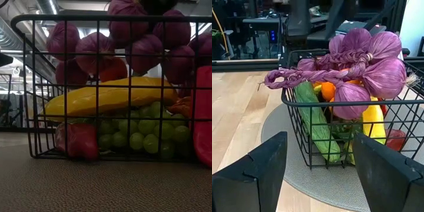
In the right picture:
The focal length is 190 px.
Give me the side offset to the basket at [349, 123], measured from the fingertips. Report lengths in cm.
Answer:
4.8 cm right
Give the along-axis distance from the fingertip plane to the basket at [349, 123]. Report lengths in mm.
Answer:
128 mm
